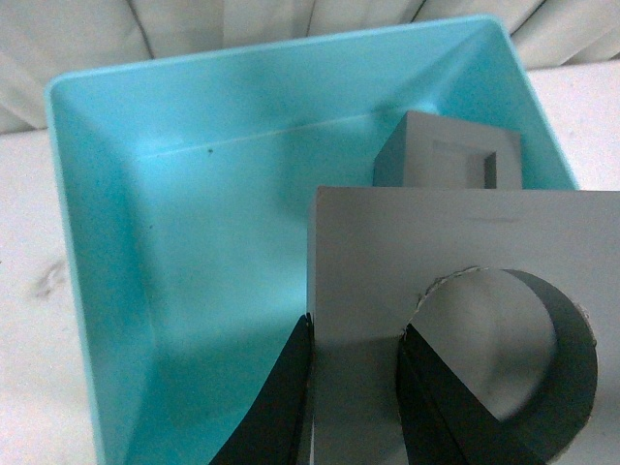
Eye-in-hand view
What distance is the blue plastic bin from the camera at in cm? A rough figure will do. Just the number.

32

